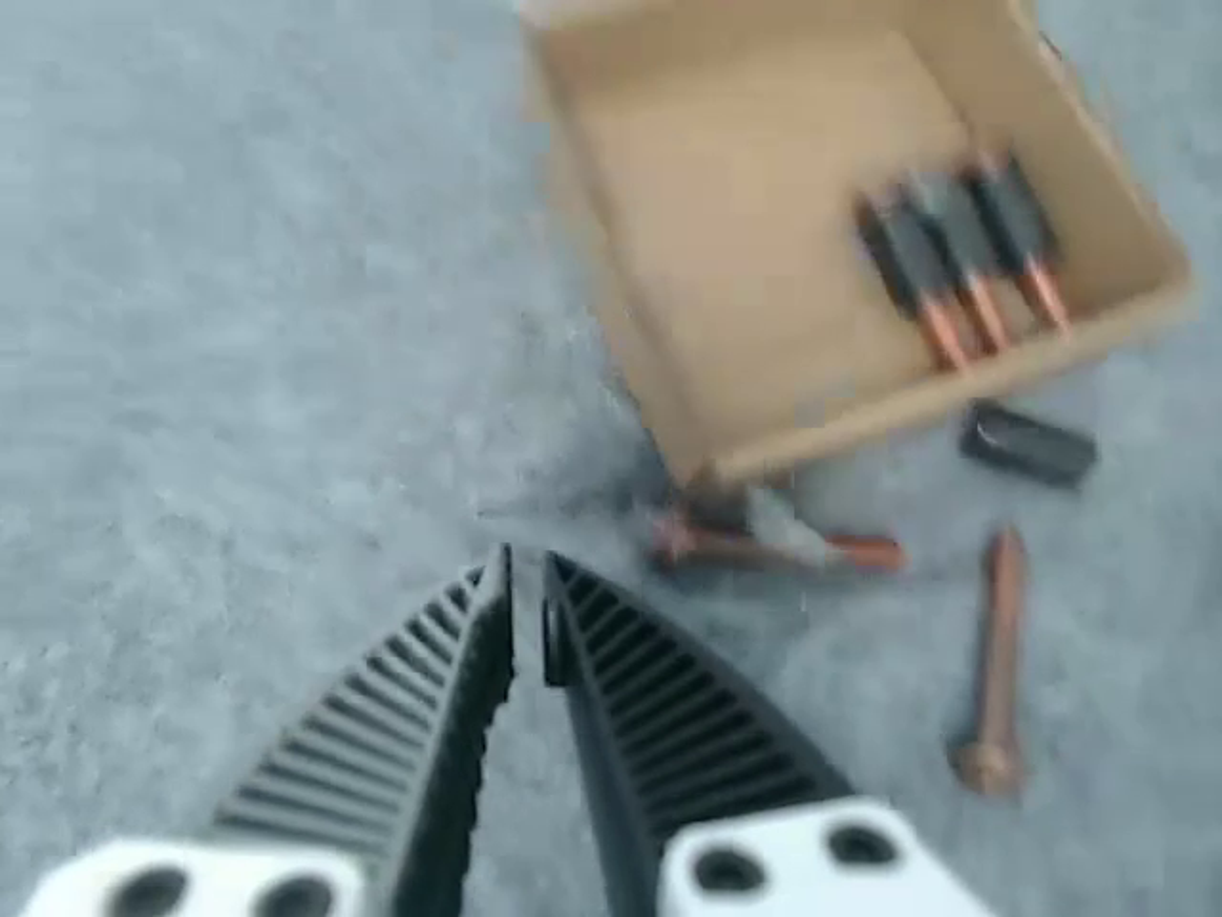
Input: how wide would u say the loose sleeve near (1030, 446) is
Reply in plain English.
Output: From the image, the width of the loose sleeve near (1030, 446) is estimated at 0.018 m.
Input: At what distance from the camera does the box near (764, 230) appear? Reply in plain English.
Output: The z-distance from the camera to the box near (764, 230) is 0.275 m.
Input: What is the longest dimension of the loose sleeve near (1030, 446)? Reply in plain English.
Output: The longest visible dimension of the loose sleeve near (1030, 446) is 0.038 m.
